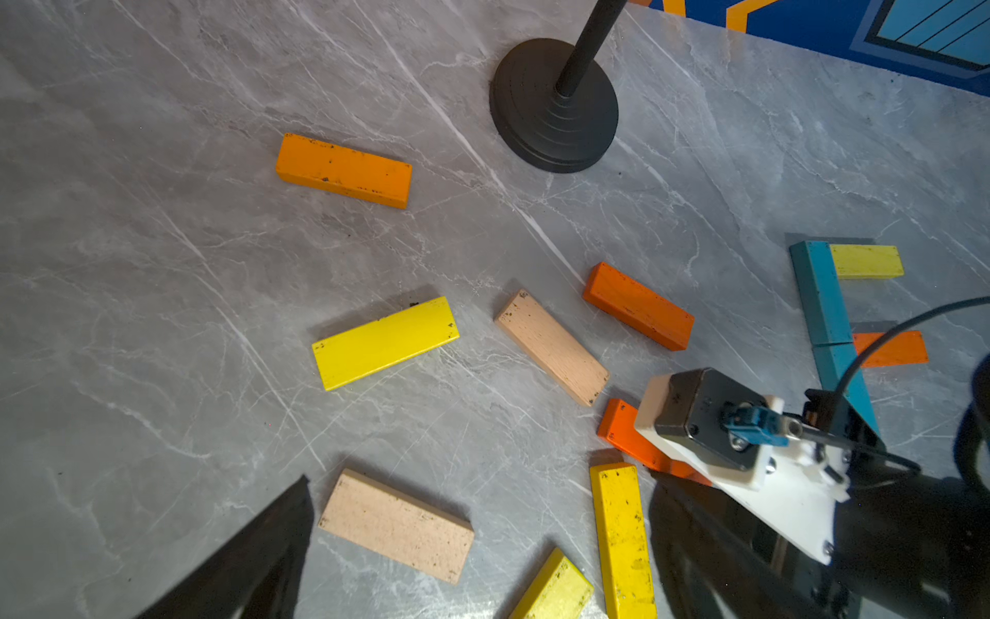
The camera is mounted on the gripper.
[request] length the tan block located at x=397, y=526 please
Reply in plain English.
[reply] The physical length of the tan block located at x=397, y=526 comes to roughly 8.8 centimetres.
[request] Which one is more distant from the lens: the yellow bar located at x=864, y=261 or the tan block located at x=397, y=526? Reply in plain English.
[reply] Measured from the camera, the farther of the yellow bar located at x=864, y=261 and the tan block located at x=397, y=526 is the yellow bar.
